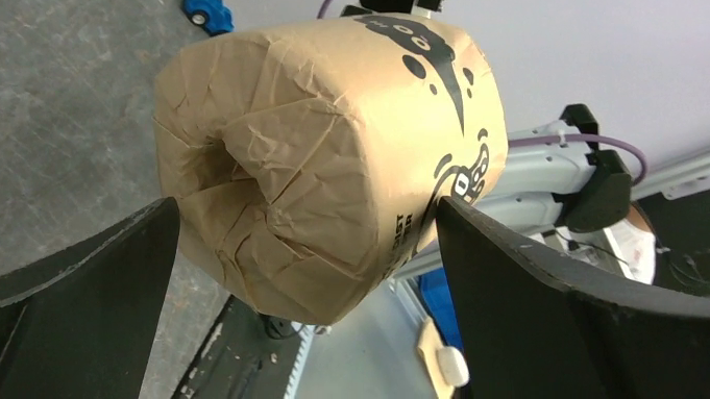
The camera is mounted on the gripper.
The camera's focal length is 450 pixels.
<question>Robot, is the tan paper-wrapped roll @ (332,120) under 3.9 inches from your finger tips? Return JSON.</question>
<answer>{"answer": true}</answer>
